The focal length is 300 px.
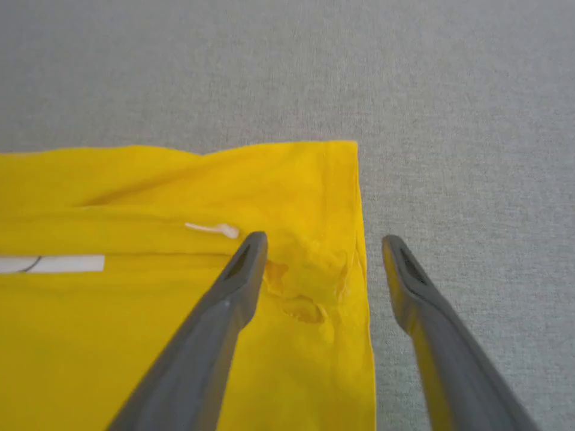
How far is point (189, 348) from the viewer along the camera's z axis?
0.216 feet

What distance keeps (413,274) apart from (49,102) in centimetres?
26.3

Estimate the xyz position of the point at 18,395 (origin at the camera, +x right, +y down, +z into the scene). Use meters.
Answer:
(-0.125, 0.084, 0.142)

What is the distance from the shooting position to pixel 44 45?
251 millimetres

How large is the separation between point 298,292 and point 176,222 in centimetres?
7.3

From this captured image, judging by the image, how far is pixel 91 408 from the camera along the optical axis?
13.8 cm

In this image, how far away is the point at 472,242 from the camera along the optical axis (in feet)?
0.495

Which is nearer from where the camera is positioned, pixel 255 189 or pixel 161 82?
pixel 255 189

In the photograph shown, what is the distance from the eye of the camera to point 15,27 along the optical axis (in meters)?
0.271

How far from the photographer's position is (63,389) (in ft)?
0.466

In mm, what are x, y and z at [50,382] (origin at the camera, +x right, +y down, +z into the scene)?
(-110, 78, 143)

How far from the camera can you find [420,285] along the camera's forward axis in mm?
79

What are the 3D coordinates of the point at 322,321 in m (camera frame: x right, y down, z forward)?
(0.017, 0.050, 0.140)

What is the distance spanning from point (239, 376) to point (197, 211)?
0.271 ft

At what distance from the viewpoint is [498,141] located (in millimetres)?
175

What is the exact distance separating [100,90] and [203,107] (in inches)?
3.14

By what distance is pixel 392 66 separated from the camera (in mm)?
209

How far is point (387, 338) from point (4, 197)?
0.221 m

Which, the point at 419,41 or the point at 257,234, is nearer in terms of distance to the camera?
the point at 257,234

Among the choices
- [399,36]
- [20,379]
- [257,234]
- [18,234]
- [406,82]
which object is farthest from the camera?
[399,36]

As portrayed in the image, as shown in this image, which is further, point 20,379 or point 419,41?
point 419,41

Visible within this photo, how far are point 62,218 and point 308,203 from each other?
0.434ft

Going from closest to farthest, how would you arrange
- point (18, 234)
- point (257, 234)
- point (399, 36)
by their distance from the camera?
point (257, 234)
point (18, 234)
point (399, 36)
